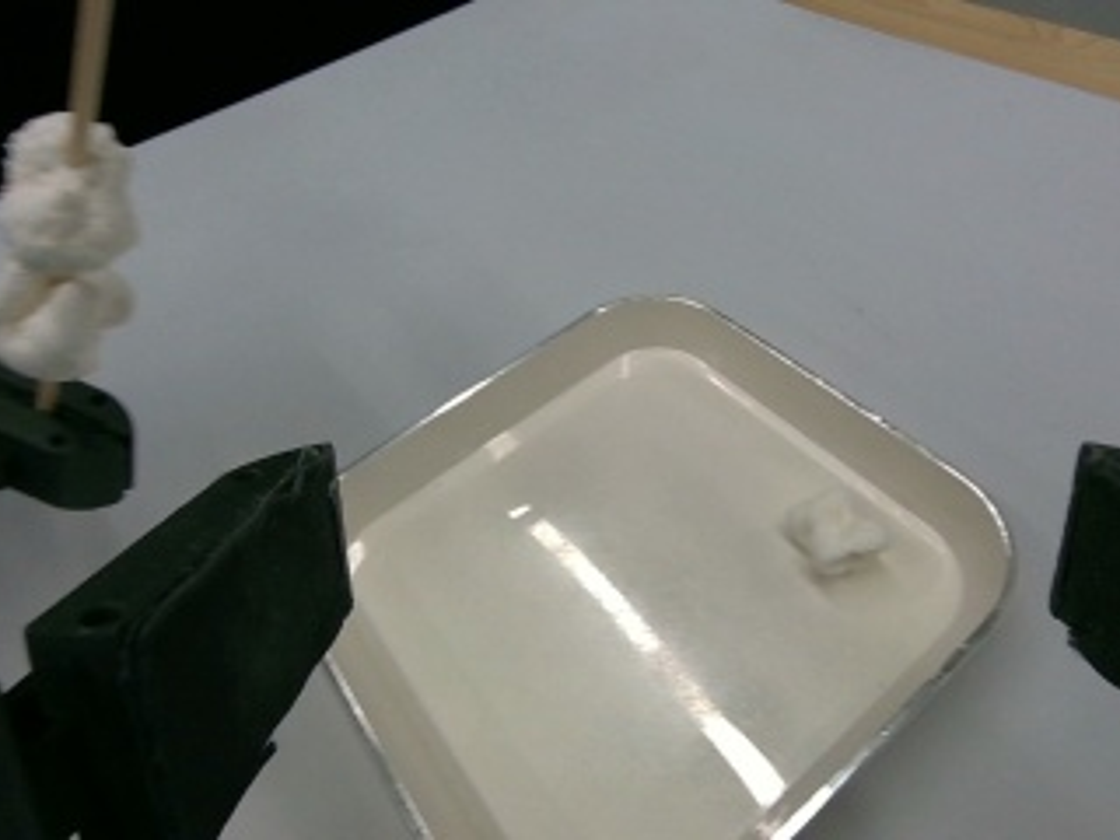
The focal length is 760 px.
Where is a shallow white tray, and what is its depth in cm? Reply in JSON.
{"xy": [617, 680], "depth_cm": 18.7}
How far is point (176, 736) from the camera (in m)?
0.060
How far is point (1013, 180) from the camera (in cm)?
29.9
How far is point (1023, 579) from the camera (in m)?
0.192
